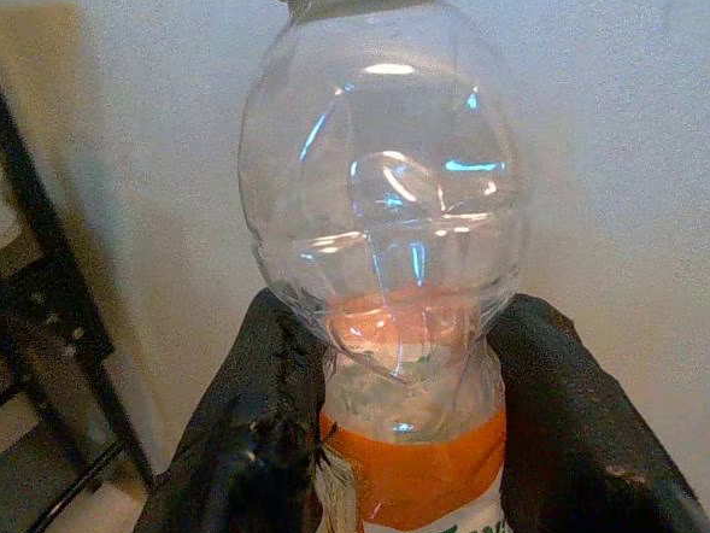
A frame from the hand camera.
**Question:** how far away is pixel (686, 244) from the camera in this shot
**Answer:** That's 24.5 cm.

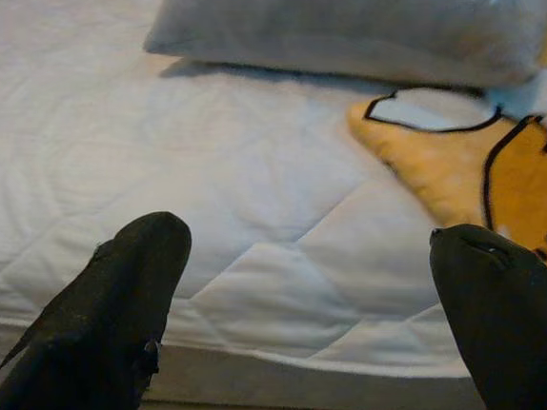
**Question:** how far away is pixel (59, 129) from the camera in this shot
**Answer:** That's 46.0 cm.

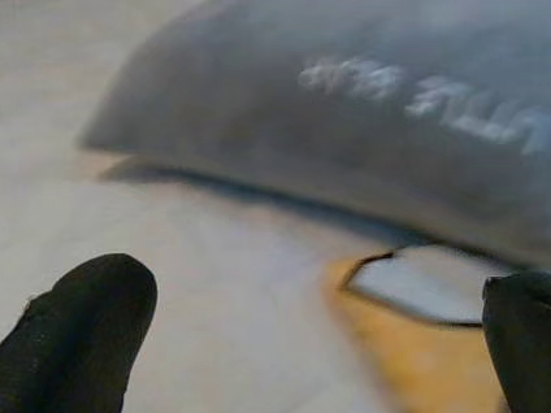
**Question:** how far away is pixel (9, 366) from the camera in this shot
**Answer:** That's 6.3 cm.

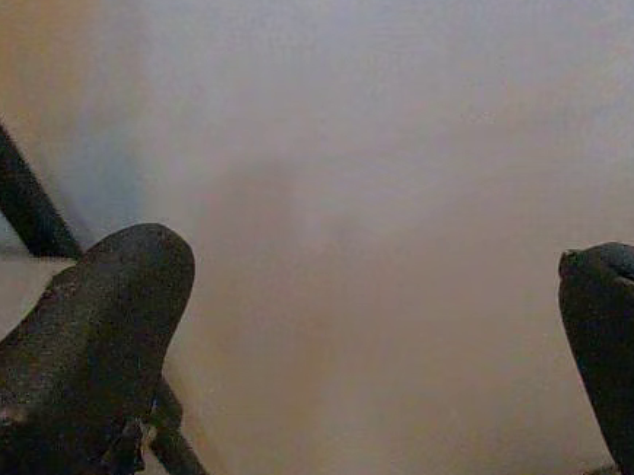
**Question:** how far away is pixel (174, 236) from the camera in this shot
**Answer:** That's 9.8 cm.

